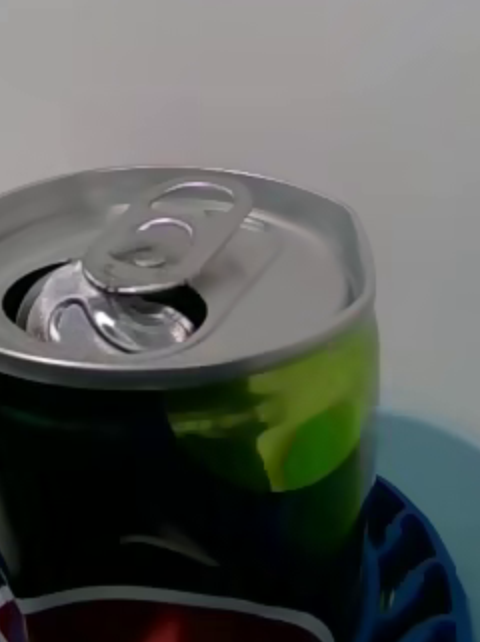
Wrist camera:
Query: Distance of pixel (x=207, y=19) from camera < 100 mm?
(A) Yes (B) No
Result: (B)
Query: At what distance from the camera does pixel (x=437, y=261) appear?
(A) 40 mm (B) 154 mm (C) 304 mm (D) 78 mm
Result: (C)
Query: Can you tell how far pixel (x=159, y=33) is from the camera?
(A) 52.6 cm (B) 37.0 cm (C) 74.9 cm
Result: (B)
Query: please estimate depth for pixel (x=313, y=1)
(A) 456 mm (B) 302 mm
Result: (B)
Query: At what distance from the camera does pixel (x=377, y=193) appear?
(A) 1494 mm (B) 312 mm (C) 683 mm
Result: (B)
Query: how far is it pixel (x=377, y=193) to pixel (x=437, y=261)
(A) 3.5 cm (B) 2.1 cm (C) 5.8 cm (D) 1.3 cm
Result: (A)
